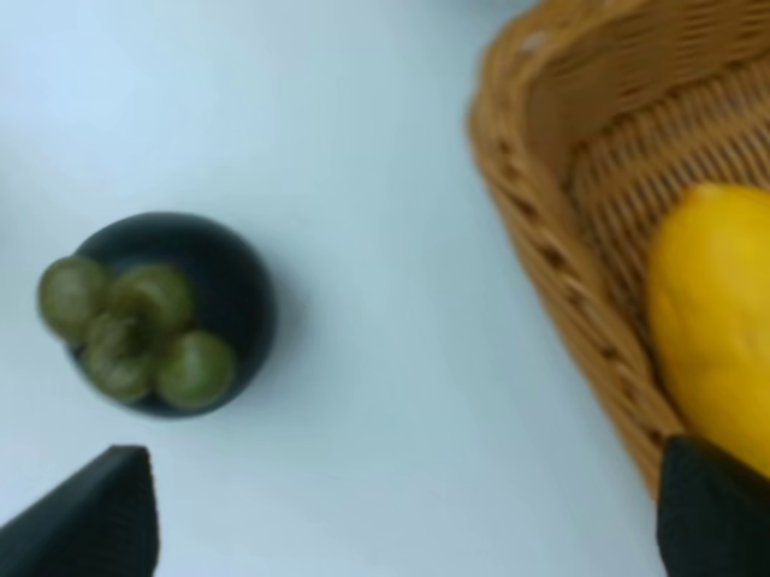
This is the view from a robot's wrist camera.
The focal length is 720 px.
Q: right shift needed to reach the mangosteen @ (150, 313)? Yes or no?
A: no
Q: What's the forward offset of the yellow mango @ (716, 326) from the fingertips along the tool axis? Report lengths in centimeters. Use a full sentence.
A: Moving straight along its axis, the tool tip reaches the level of the yellow mango @ (716, 326) after 9.5 centimeters.
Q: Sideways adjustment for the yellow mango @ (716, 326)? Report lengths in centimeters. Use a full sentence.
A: Seen from the wrist camera, the yellow mango @ (716, 326) is offset from the fingertips by 9.2 centimeters right.
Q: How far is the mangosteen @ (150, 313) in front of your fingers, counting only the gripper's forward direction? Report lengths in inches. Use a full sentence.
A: The approach-axis offset between the TCP and the mangosteen @ (150, 313) is 3.4 inches.
